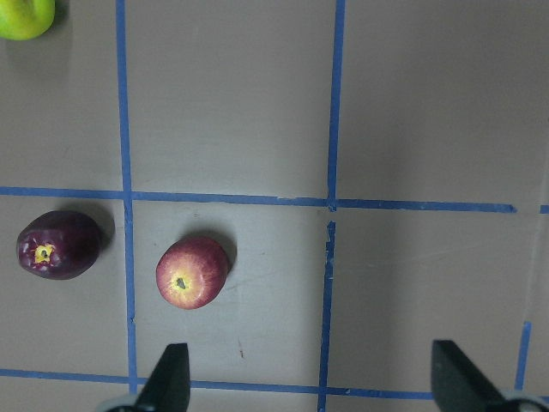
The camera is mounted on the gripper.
From the camera's view, the red apple @ 193,268 is on which side of the maroon apple @ 60,244: left or right? Answer in JSON.
=> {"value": "right"}
If a tape measure were stretched from the green apple @ 26,19 to the red apple @ 193,268, which way would it unroll in the image, left or right? Answer in JSON.
=> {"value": "right"}
Should an alarm that triggers when the maroon apple @ 60,244 is right of the gripper in the camera view stay silent? Answer in JSON.
=> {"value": "yes"}
With 12 o'clock as straight ahead, which is closer to the direction of the green apple @ 26,19 for a viewer at the camera looking where it looks: 9 o'clock or 3 o'clock? Answer in JSON.
=> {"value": "9 o'clock"}
